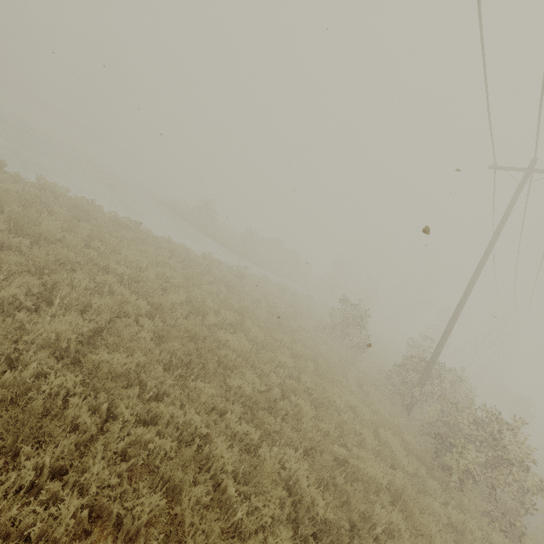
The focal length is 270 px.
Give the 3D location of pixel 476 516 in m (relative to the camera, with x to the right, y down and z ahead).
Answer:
(5.23, 6.26, 6.96)

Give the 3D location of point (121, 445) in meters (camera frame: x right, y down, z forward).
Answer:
(-1.94, 2.24, 3.50)

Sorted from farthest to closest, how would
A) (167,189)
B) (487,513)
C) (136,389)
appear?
1. (167,189)
2. (487,513)
3. (136,389)

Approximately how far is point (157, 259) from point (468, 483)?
12.9m

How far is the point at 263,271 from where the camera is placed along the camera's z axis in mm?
26266

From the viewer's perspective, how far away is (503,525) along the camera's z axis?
7.50 meters

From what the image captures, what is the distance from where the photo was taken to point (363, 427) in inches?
302

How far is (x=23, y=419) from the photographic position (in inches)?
125

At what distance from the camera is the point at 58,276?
5.89m

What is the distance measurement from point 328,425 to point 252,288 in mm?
9700

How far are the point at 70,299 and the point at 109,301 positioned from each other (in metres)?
0.69

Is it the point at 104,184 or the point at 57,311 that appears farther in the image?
the point at 104,184

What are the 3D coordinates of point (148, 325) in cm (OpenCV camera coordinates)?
(-293, 126, 645)

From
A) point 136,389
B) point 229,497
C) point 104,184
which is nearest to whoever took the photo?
point 229,497

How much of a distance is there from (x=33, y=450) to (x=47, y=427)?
0.82 ft

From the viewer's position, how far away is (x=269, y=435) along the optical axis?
5.49 metres

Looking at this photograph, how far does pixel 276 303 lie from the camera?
1592 centimetres

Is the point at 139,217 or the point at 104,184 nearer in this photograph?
the point at 139,217

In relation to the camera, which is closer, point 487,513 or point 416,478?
point 416,478

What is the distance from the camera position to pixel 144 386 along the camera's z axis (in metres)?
5.16
